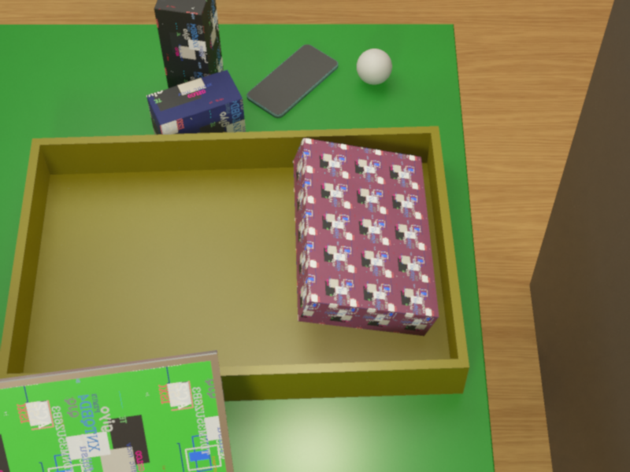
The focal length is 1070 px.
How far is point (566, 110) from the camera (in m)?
2.824
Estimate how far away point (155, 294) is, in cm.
150.9
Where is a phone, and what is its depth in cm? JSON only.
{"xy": [292, 81], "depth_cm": 172.9}
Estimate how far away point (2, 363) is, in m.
1.369
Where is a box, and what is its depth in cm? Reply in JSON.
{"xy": [362, 239], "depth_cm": 146.2}
